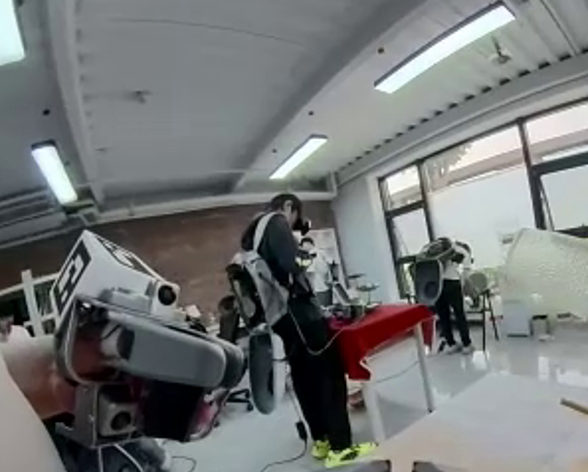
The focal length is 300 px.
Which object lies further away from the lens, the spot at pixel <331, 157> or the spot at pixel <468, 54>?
the spot at pixel <331, 157>
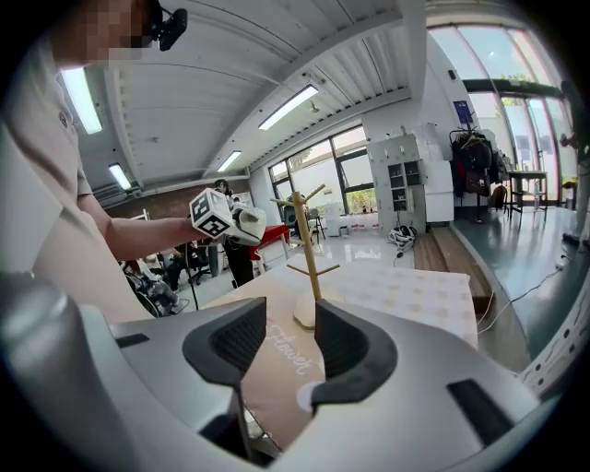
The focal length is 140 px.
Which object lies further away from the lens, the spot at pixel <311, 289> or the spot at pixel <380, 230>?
the spot at pixel <380, 230>
